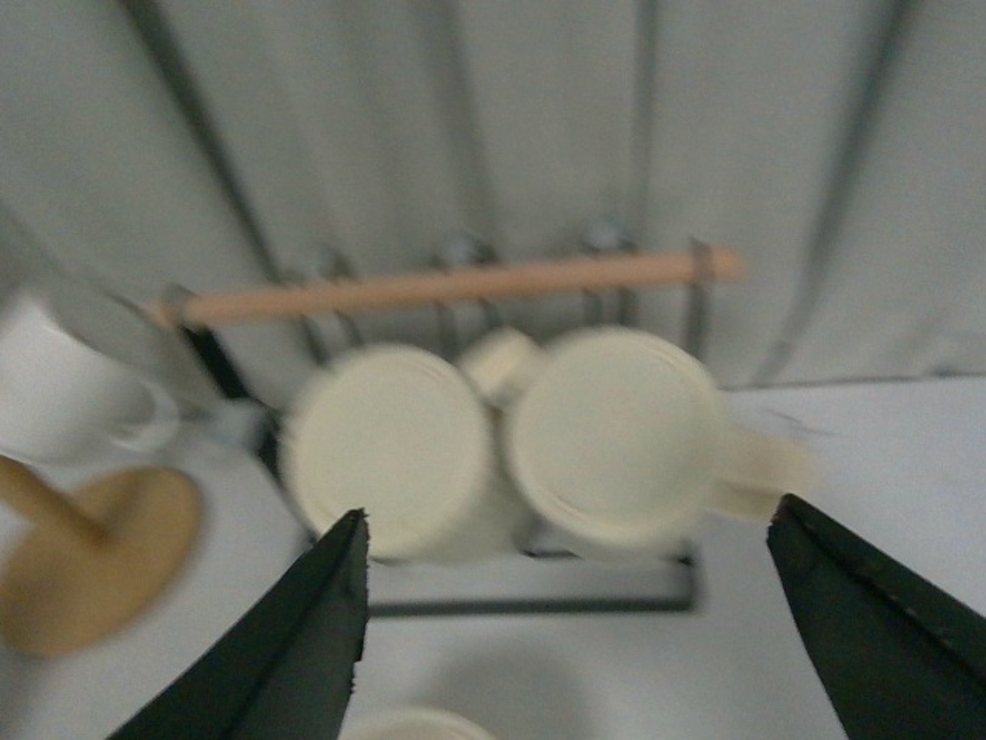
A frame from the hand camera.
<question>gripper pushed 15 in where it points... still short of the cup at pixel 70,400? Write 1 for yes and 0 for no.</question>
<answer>0</answer>
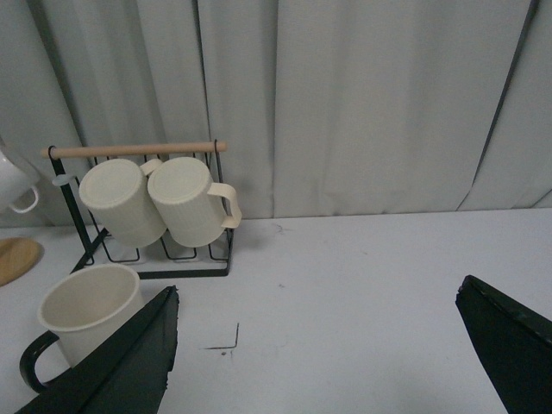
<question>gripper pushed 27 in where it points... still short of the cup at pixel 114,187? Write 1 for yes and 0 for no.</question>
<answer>0</answer>
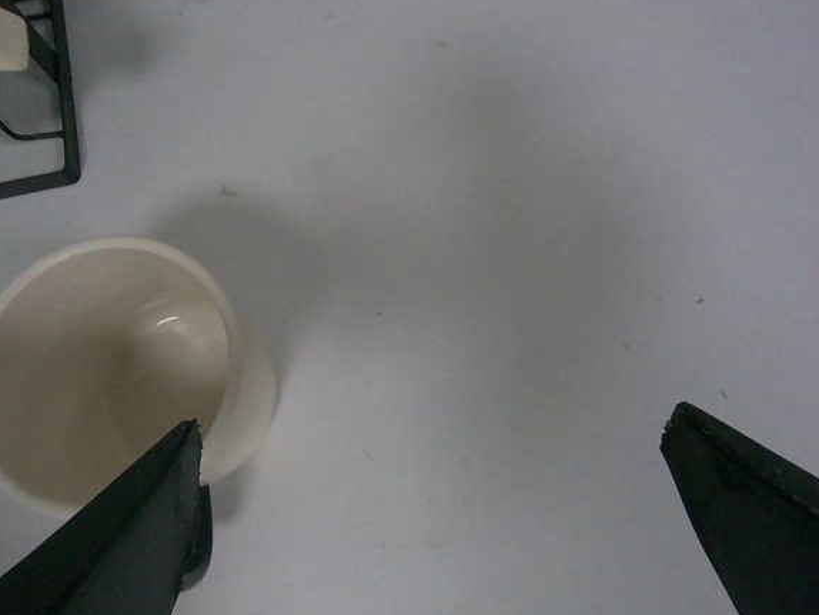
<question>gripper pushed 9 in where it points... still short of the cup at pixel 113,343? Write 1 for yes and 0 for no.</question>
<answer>0</answer>
